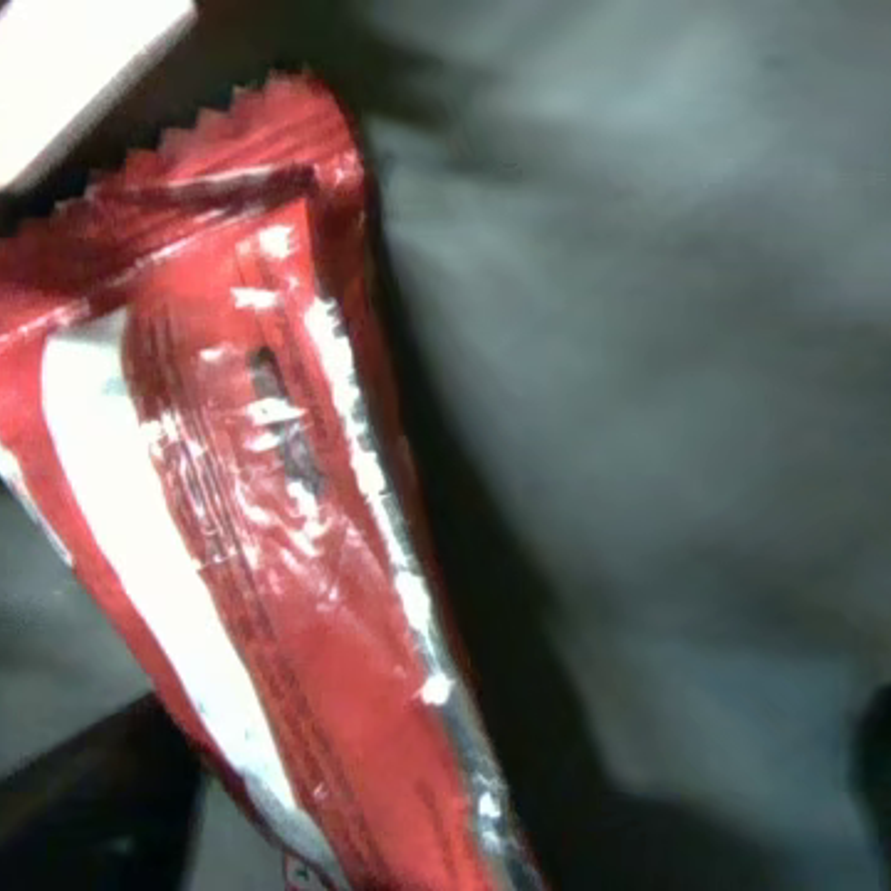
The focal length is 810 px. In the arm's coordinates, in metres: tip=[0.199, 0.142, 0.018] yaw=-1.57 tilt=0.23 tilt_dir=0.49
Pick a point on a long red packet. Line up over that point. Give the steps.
Long red packet: at (144, 347)
Going straight down, the gripper lands at: (520, 731)
Error right in the picture ≈ -0.032 m
Error up in the picture ≈ 0.047 m
Picture right, in the arm's axes = (cos(yaw), sin(yaw)) = (cos(-1.57), sin(-1.57)) = (0.001, -1.000)
Picture up, in the arm's axes = (-sin(yaw), cos(yaw)) = (1.000, 0.001)
Move = error right * picture right + error up * picture up = -0.032 * (0.001, -1.000) + 0.047 * (1.000, 0.001) = (0.047, 0.032) m
New position = tip + move = (0.199, 0.142) + (0.047, 0.032) = (0.246, 0.174) m
Length of the move = sqrt(0.047^2 + 0.032^2) = 0.057 m
Lined up already (within 0.02 m)? 0.057 >= 0.02, so no
